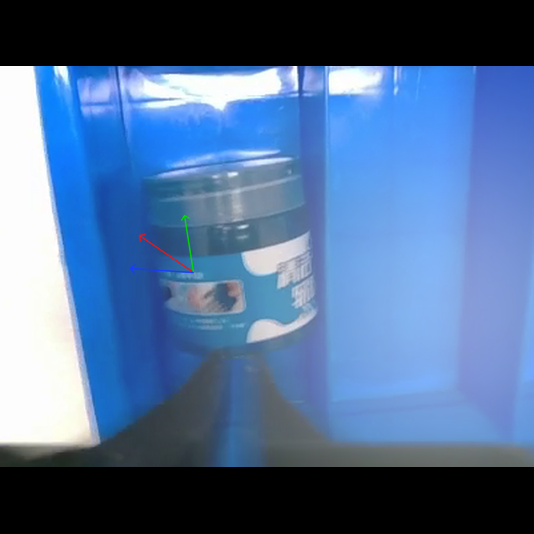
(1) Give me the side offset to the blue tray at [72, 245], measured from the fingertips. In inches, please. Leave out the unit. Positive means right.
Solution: -2.2
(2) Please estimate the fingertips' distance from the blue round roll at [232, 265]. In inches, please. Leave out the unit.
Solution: 2.0
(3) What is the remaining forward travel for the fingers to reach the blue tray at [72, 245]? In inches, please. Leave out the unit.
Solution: 1.6
